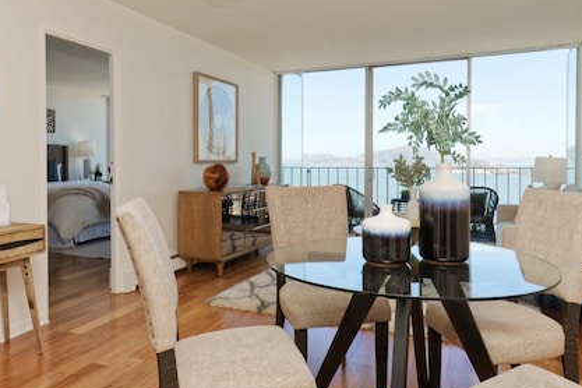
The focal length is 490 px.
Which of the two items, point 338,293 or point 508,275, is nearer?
point 508,275

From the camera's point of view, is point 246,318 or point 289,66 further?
point 289,66

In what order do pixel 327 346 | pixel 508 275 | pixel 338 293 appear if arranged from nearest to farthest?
pixel 508 275
pixel 338 293
pixel 327 346

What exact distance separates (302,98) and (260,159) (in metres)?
1.27

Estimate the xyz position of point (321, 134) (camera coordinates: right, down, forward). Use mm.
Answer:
(410, -813, 6762)

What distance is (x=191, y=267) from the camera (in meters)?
4.75

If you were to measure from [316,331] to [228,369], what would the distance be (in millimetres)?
1682

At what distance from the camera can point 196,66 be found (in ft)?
16.0

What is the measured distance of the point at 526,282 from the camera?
1661 millimetres

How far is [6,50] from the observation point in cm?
282

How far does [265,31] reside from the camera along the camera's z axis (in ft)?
15.3

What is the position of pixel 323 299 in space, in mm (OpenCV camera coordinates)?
(142, 478, 2220)

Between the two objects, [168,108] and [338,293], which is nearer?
[338,293]

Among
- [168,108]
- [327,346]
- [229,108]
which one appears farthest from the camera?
[229,108]

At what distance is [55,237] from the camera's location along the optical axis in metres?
5.37

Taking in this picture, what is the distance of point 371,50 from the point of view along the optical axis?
5.52m

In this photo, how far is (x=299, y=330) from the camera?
7.00 feet

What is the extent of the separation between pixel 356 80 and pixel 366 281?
17.1 ft

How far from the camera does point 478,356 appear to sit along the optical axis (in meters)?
1.82

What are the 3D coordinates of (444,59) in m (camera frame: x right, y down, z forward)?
(1.81, -1.60, 5.97)

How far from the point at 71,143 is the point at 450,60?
236 inches

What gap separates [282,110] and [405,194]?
2226mm

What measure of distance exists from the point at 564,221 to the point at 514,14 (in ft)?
9.25
